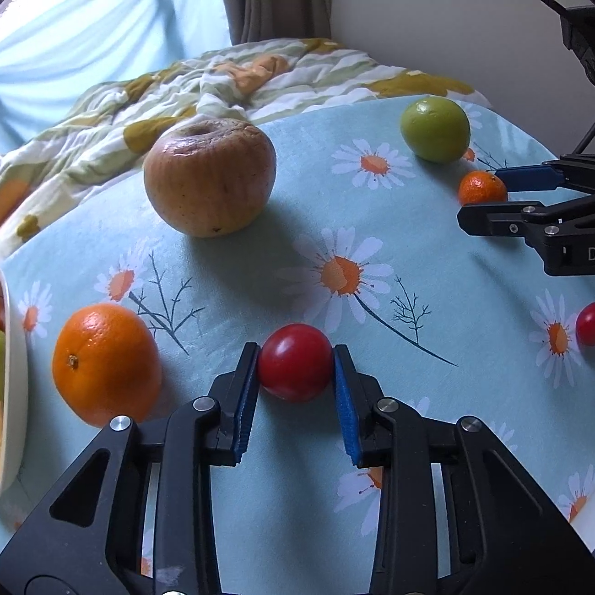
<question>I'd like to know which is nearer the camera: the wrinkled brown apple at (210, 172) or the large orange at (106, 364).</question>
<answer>The large orange.</answer>
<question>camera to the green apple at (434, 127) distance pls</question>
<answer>6.2in.</answer>
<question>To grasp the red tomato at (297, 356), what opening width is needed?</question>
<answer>1.2in.</answer>
